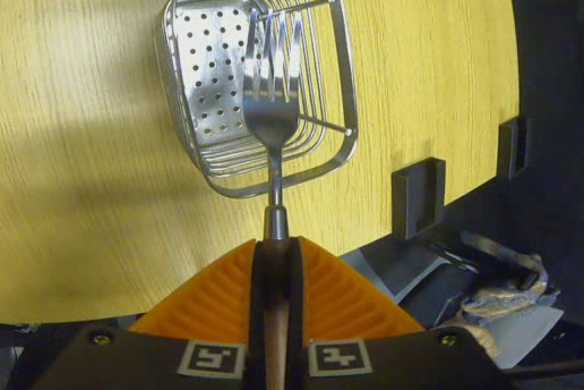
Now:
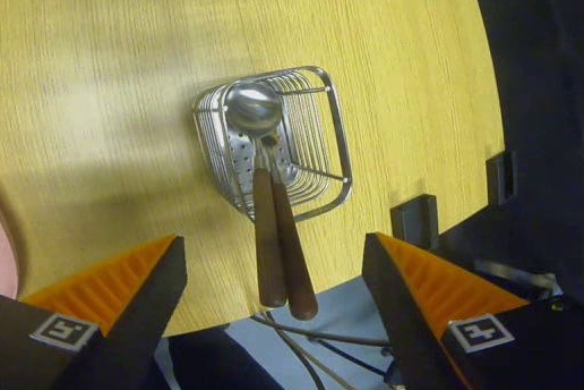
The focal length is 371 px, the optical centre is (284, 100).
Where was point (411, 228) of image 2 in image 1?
[414, 196]
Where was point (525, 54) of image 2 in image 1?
[540, 18]
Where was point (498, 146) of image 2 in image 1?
[513, 110]
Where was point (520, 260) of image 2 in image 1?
[508, 238]
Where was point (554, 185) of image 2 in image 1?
[556, 161]
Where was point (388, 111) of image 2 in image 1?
[398, 56]
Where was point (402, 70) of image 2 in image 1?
[417, 10]
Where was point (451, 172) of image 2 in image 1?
[461, 135]
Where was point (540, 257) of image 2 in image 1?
[528, 239]
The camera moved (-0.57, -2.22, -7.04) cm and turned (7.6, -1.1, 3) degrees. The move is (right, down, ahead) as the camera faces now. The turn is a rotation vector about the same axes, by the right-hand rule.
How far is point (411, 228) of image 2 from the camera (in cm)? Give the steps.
Match in image 1: (414, 196)
Lens distortion: too large to triangulate
Estimated depth ≈ 38.7 cm
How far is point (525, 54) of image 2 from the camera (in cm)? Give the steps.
Match in image 1: (540, 18)
Lens distortion: too large to triangulate
Estimated depth ≈ 71.3 cm
